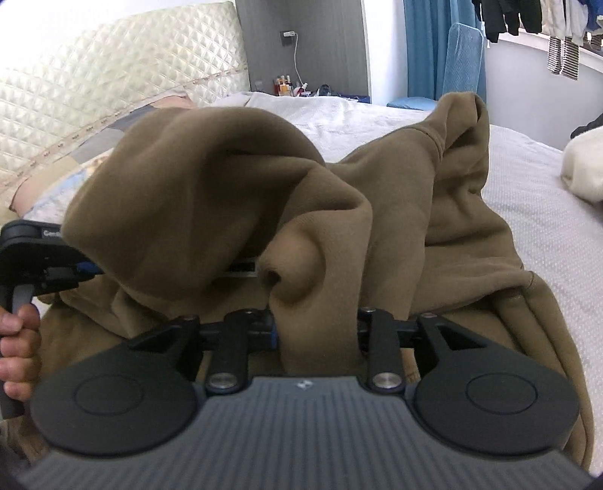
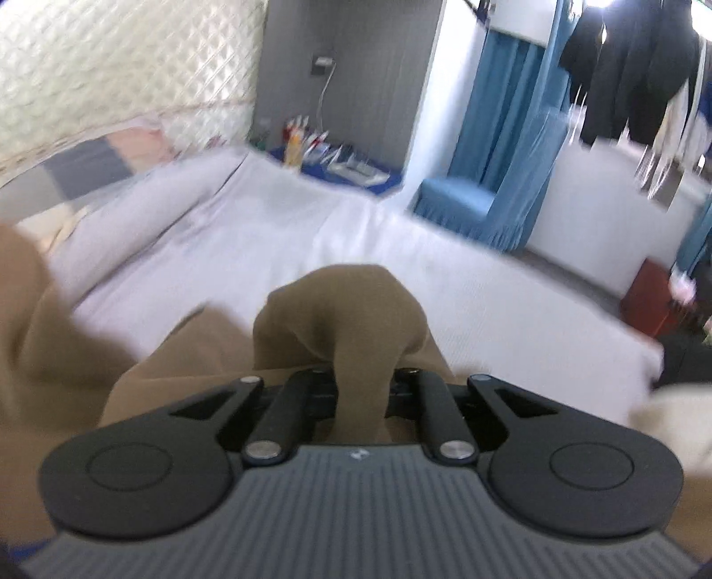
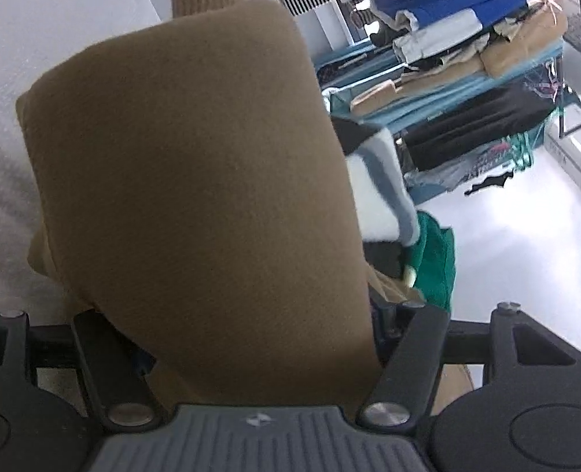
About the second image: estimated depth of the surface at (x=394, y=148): 134 centimeters
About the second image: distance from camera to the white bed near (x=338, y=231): 63 centimeters
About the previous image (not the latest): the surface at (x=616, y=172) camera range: 159 centimeters
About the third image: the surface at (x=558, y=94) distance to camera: 164 centimeters
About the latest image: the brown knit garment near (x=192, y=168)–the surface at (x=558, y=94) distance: 210 centimeters
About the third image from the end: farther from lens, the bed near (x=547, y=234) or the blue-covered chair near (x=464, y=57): The blue-covered chair
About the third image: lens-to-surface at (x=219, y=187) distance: 8 centimeters
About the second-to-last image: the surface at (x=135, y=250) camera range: 45 centimeters
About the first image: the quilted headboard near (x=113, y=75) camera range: 67 centimeters
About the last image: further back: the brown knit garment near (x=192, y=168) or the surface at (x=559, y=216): The surface at (x=559, y=216)
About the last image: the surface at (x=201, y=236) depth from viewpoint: 8 centimeters
